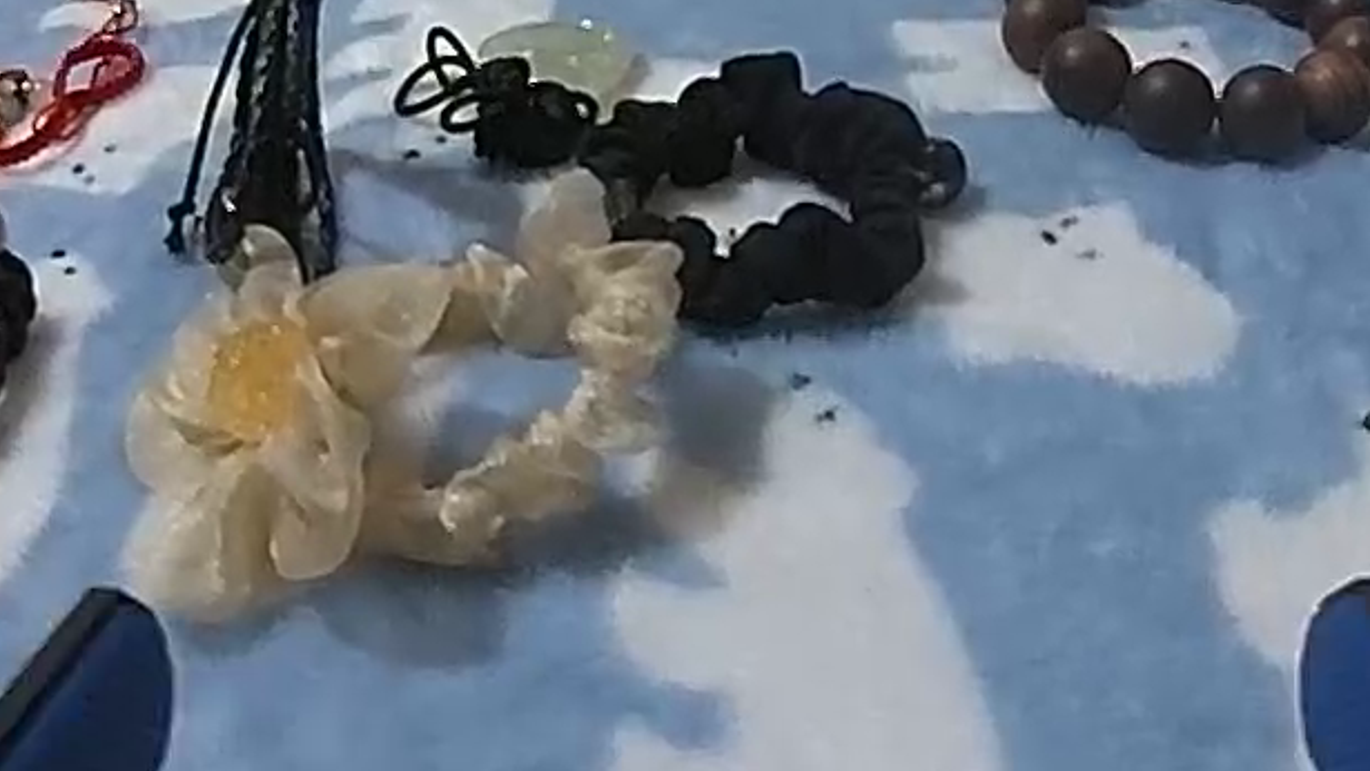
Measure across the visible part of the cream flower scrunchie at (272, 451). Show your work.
Real size ~ 4.3 cm
Edge pixels: (376, 265), (429, 561)
Size in the image = sqrt((429 - 376)**2 + (561 - 265)**2) = 301 px
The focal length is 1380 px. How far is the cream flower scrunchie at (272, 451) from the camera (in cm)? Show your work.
Distance from the camera = focal length * real size / size in the image = 1380 * 4.3 / 301 = 19.7 cm
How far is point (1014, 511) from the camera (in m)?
0.194
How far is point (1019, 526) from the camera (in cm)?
19.2
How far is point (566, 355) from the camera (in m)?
0.223
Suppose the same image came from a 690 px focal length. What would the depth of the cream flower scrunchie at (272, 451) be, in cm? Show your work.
Distance from the camera = focal length * real size / size in the image = 690 * 4.3 / 301 = 9.9 cm
